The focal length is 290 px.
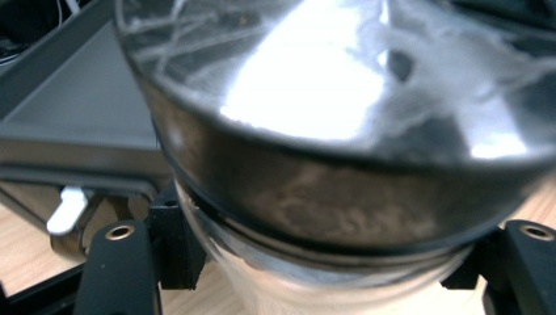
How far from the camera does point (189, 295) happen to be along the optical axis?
0.193 meters

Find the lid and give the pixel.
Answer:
(328, 99)

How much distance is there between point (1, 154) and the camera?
125mm

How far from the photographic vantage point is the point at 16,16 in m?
1.717

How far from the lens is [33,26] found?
5.805ft

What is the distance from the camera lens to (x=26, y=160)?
0.127 meters

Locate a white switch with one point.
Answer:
(67,211)

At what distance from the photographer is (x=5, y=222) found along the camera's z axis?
0.727 feet

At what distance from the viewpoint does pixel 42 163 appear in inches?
5.03
